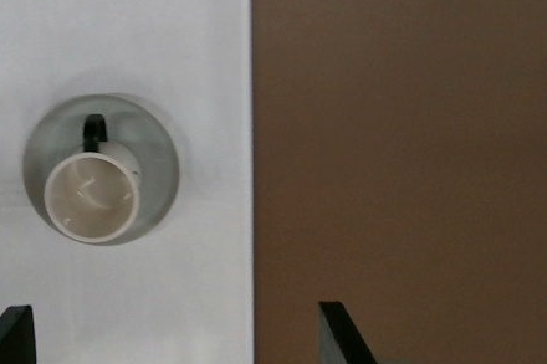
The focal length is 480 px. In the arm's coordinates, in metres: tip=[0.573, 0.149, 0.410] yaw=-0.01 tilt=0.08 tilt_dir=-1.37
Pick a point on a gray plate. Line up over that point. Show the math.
Gray plate: pixel (158, 157)
Where the gripper would land: (189, 121)
Gap right in the picture ≈ -0.038 m
Gap up in the picture ≈ -0.041 m
Picture right, in the arm's axes = (cos(yaw), sin(yaw)) = (cos(-0.01), sin(-0.01)) = (1.000, -0.010)
Picture up, in the arm's axes = (-sin(yaw), cos(yaw)) = (0.010, 1.000)
Move = gap right × picture right + gap up × picture up = -0.038 × (1.000, -0.010) + (-0.041) × (0.010, 1.000) = (-0.038, -0.041) m
New position = tip + move = (0.573, 0.149) + (-0.038, -0.041) = (0.535, 0.108) m
Distance to move = √((-0.038)² + (-0.041)²) = 0.056 m
Lined up to begin with (within 0.02 m)? 0.056 ≥ 0.02, so no
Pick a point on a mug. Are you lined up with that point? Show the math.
Mug: pixel (97, 195)
Where the gripper would land: (189, 121)
Gap right in the picture ≈ -0.112 m
Gap up in the picture ≈ -0.088 m
Picture right, in the arm's axes = (cos(yaw), sin(yaw)) = (cos(-0.01), sin(-0.01)) = (1.000, -0.010)
Picture up, in the arm's axes = (-sin(yaw), cos(yaw)) = (0.010, 1.000)
Move = gap right × picture right + gap up × picture up = -0.112 × (1.000, -0.010) + (-0.088) × (0.010, 1.000) = (-0.113, -0.087) m
New position = tip + move = (0.573, 0.149) + (-0.113, -0.087) = (0.460, 0.062) m
Distance to move = √((-0.113)² + (-0.087)²) = 0.143 m
Lined up (within 0.02 m)? 0.143 ≥ 0.02, so no
